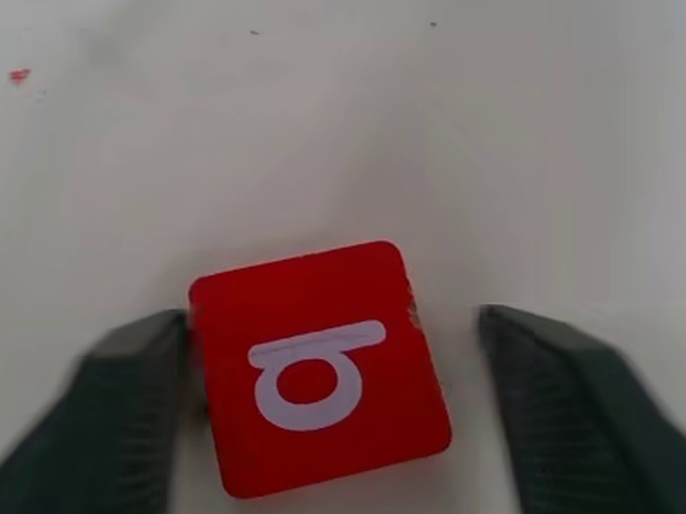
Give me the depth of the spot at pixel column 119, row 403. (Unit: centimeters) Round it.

Roughly 7 cm

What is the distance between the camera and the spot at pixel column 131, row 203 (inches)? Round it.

Roughly 4 in

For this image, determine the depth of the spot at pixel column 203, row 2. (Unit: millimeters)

Roughly 126 mm

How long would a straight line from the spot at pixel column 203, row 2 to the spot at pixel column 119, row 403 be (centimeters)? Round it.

Roughly 8 cm

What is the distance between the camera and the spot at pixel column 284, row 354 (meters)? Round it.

Roughly 0.09 m

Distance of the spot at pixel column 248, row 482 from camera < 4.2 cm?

No

